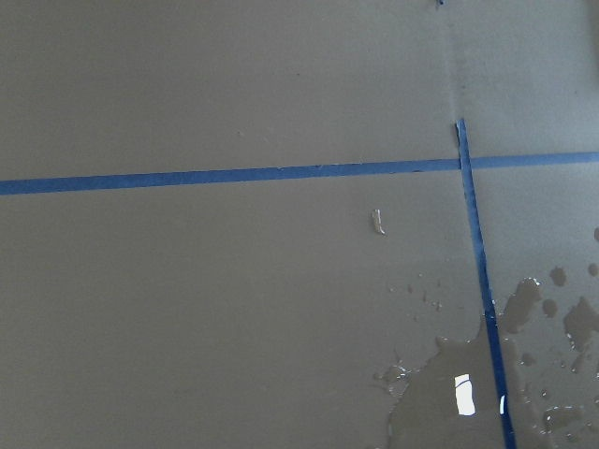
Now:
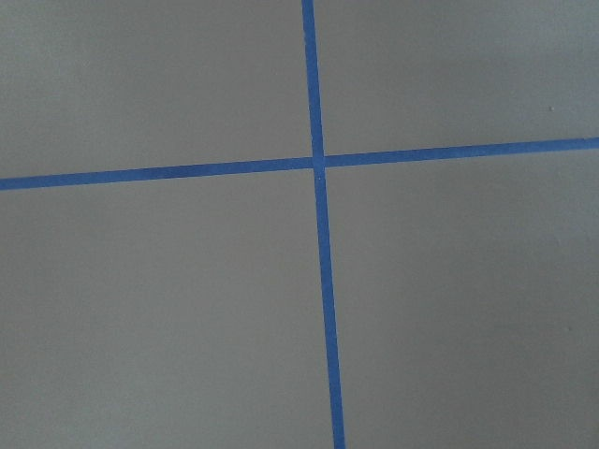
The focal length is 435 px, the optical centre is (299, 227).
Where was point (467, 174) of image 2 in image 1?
[84, 214]
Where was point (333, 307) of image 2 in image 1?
out of view
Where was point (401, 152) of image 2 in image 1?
[2, 188]
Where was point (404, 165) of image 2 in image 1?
[6, 202]
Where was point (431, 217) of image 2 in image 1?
[37, 263]
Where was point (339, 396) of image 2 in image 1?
out of view
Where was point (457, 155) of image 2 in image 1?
[72, 193]
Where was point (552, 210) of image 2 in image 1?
[183, 254]
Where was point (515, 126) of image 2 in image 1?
[142, 163]
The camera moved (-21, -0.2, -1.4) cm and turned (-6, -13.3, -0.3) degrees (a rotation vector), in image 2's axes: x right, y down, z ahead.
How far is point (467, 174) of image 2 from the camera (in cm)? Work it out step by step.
In image 1: (84, 214)
Lens distortion: small
Corrected for the turn = (84, 214) rotated by (6, 13.3, 0.3) degrees = (198, 170)
Disparity in x = 198 - 467 = -269 px
Pixels from centre = 198 - 299 = -101 px
Depth = (focal length * move right - pixels from centre * move ahead) / disparity = (435 * (-21) - (-101) * (-1.4)) / (-269) = (-9135 - 141.4) / (-269) = -9276.4 / (-269) = 34.5 cm
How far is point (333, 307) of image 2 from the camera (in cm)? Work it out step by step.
In image 1: out of view, so can't triangulate
Estimated depth ~ 34.4 cm
